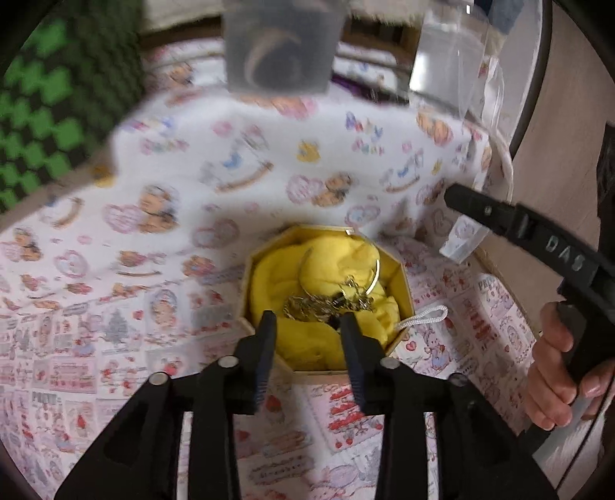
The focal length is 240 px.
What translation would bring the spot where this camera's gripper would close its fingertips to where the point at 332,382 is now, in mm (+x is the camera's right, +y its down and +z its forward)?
(18, 50, 13)

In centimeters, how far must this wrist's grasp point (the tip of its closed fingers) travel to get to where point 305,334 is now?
1.5

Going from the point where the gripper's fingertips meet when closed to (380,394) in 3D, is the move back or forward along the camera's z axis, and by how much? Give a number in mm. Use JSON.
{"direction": "back", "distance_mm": 68}

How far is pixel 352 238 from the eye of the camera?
0.195 meters

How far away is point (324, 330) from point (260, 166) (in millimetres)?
112

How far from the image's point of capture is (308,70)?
115mm

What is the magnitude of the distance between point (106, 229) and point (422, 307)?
0.267 metres

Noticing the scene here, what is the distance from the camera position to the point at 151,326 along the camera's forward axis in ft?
0.526

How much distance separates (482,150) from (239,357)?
0.901ft

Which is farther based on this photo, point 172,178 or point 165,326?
point 165,326

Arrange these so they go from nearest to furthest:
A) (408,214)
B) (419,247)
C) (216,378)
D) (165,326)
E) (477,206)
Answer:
1. (216,378)
2. (477,206)
3. (165,326)
4. (408,214)
5. (419,247)

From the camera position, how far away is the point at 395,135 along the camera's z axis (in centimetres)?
14.6

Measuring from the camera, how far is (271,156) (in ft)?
0.449

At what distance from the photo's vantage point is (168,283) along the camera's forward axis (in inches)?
7.26

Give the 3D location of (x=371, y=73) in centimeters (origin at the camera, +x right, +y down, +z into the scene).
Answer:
(7.2, -20.1, 19.4)

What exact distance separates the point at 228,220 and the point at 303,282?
0.244ft

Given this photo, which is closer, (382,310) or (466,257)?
(382,310)

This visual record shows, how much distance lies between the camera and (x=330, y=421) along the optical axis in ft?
0.438

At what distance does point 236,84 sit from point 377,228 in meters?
0.188

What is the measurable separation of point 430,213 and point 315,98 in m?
0.200

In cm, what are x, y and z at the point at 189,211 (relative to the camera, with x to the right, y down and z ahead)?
(-7.7, -3.0, 14.1)

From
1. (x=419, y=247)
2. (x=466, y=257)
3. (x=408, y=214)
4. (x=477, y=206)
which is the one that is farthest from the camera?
(x=466, y=257)

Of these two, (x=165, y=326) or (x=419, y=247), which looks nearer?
(x=165, y=326)

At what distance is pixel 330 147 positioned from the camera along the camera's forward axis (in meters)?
0.141

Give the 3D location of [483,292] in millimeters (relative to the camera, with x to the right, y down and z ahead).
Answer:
(220, 44, 231)

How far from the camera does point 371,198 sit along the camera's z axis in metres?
0.195

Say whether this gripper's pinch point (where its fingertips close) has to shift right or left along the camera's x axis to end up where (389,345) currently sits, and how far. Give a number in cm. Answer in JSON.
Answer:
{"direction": "right", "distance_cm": 5.5}
